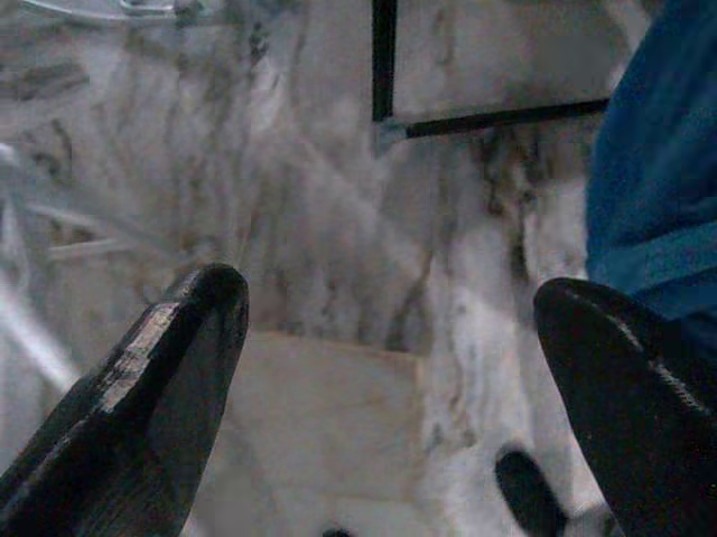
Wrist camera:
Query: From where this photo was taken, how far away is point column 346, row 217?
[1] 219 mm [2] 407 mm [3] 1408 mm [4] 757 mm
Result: 4
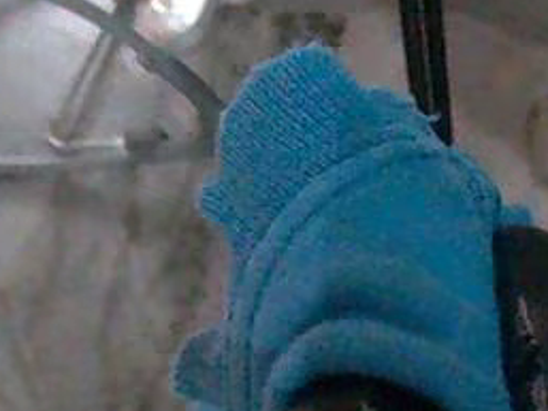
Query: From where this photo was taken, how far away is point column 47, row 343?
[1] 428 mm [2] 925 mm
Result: 2
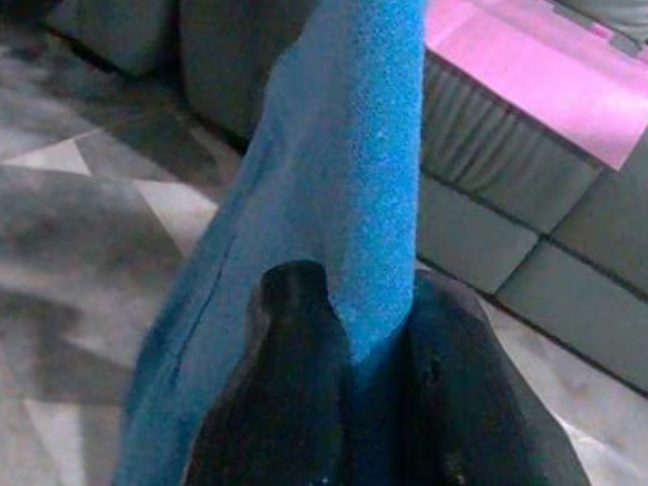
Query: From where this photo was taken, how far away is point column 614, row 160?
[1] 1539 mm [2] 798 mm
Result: 2
